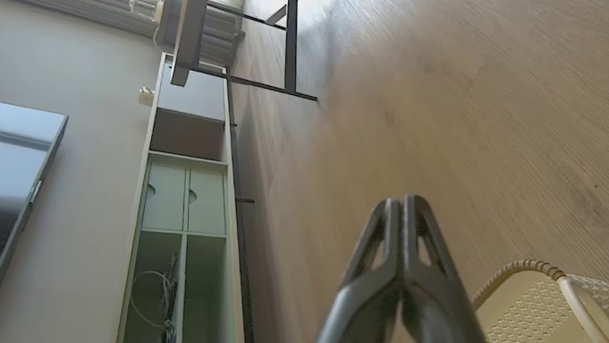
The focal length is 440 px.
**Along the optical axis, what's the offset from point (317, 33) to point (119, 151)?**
0.73 metres

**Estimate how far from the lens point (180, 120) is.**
2.29 metres

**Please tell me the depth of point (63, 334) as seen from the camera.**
1.68 metres

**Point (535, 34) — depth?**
0.61 metres

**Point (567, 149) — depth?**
0.54 metres

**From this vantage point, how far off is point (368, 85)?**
1.18 metres

